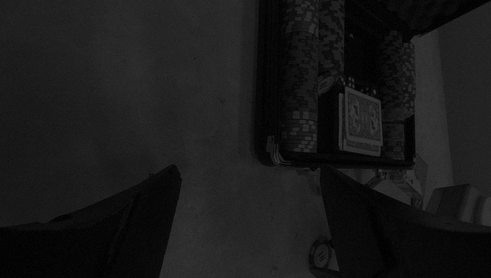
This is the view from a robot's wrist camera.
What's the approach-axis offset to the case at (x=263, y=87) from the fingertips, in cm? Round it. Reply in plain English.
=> About 11cm.
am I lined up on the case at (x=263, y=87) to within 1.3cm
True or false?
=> False
